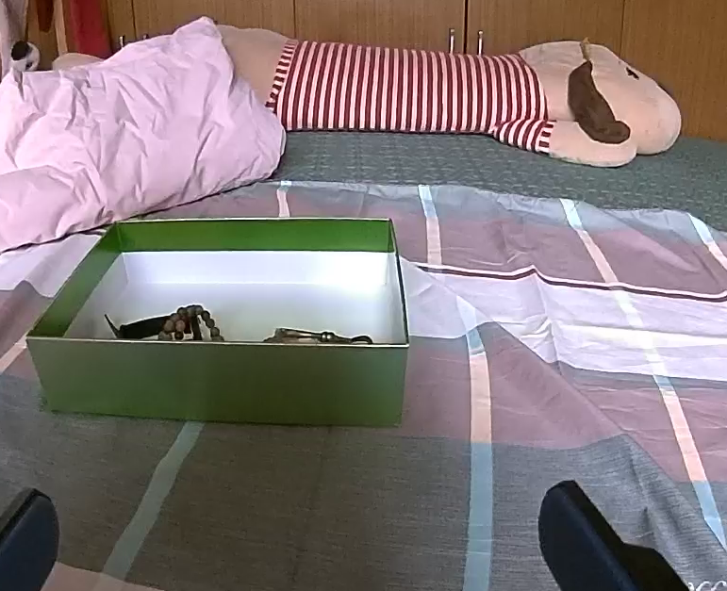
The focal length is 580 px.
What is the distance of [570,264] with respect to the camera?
631 mm

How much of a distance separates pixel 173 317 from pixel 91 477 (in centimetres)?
15.1

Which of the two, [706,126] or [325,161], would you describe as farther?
[706,126]

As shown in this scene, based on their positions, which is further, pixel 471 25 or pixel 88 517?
pixel 471 25

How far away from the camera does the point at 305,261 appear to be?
0.557 metres

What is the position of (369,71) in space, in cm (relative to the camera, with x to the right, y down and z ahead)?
(1.7, -42.8, 105.3)

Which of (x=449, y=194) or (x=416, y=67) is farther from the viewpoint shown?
(x=416, y=67)

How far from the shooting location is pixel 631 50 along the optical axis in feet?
3.924

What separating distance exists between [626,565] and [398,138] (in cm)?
102.9

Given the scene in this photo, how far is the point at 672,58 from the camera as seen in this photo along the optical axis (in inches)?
47.05

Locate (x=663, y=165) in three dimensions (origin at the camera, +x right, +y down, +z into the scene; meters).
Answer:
(0.591, -0.257, 1.011)

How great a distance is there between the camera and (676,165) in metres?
1.021

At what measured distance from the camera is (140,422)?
40.1cm

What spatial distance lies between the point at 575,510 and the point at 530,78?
3.525 feet

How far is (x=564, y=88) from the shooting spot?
0.996 meters

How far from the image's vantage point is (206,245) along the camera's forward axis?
550 millimetres

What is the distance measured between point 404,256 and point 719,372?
350 mm
